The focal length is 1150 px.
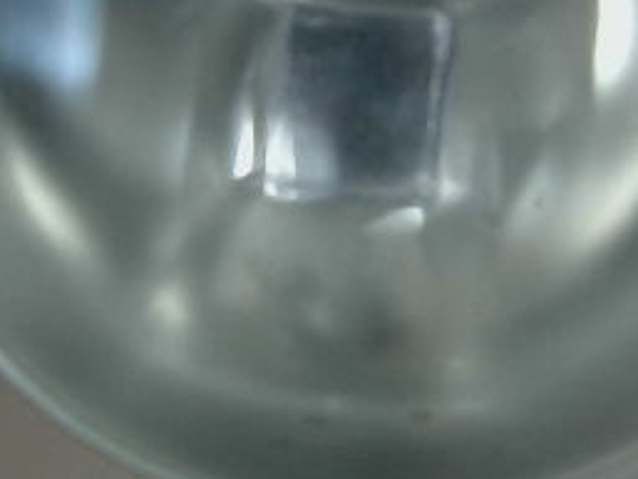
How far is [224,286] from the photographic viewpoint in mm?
154

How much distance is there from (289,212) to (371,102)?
19 mm

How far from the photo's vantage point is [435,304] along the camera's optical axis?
0.157 metres

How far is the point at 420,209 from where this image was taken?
6.30 inches

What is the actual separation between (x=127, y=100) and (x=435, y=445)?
62mm

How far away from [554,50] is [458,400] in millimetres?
53

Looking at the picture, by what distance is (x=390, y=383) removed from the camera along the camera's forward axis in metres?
0.151

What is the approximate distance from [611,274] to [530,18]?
38 millimetres

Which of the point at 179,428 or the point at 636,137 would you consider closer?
the point at 179,428

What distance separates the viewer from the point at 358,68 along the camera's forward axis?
0.160m

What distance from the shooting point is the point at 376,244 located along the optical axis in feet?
0.519

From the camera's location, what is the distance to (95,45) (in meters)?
0.159

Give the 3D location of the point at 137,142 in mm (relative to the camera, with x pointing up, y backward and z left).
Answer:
(13, -158, 25)

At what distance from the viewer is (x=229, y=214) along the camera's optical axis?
0.157 meters

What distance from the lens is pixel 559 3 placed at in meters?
0.166

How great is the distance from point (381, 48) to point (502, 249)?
3.3 cm

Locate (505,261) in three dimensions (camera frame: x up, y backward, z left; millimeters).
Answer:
(-3, -161, -26)

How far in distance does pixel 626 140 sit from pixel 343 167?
0.137 ft

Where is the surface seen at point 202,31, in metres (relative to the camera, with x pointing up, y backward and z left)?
(0.030, -0.160, 0.017)
